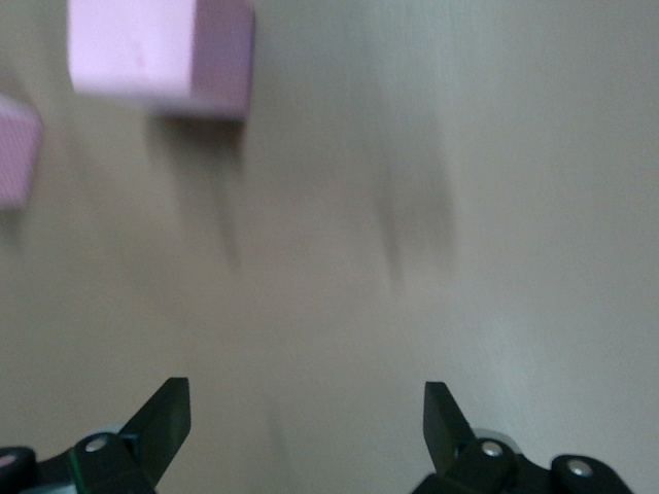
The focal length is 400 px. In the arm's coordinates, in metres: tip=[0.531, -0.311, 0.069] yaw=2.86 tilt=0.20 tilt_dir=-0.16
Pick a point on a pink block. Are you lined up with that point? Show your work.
Pink block: at (175, 57)
Spot straight below the gripper: (339, 341)
Gap right in the picture ≈ -0.059 m
Gap up in the picture ≈ 0.147 m
Picture right, in the arm's axes = (cos(yaw), sin(yaw)) = (cos(2.86), sin(2.86)) = (-0.961, 0.278)
Picture up, in the arm's axes = (-sin(yaw), cos(yaw)) = (-0.278, -0.961)
Move = gap right × picture right + gap up × picture up = -0.059 × (-0.961, 0.278) + 0.147 × (-0.278, -0.961) = (0.016, -0.158) m
Goal = tip + move = (0.531, -0.311) + (0.016, -0.158) = (0.547, -0.469) m
Distance to move = √(0.016² + (-0.158)²) = 0.159 m
Lined up (within 0.02 m)? 0.159 ≥ 0.02, so no
